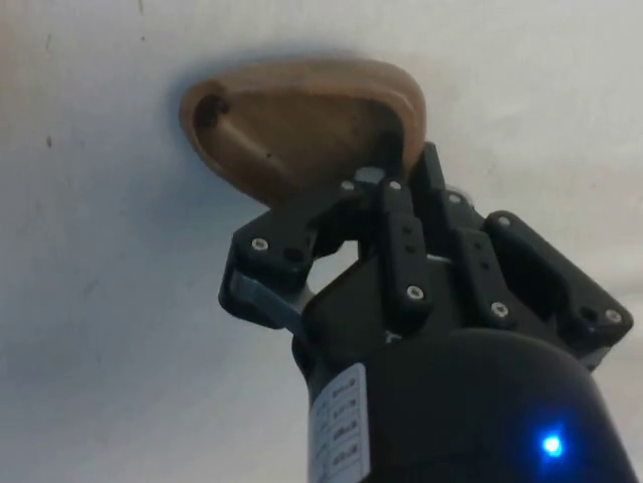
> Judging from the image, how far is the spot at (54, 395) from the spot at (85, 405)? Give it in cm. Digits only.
1.9
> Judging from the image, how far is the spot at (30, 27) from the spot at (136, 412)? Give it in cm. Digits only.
24.1
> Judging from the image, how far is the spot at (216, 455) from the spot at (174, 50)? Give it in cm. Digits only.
29.1
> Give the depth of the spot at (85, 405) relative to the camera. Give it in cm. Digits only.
37.4
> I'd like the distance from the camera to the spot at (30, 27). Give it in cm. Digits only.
22.9
